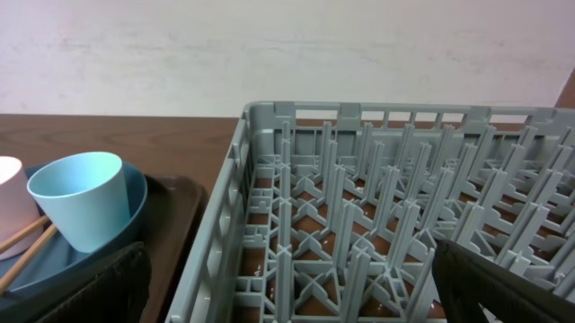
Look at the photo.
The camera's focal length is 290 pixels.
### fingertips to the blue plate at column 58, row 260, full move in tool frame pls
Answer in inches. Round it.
9 inches to the left / 5 inches down / 6 inches forward

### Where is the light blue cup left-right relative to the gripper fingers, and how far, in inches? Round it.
7 inches to the left

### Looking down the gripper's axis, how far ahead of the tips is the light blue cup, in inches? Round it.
~5 inches

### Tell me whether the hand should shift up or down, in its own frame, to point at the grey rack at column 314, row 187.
down

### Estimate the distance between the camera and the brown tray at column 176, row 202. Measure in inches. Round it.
~15 inches

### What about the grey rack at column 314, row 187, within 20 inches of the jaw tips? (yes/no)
yes

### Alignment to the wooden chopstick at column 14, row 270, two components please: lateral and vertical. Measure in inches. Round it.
9 inches to the left / 5 inches down

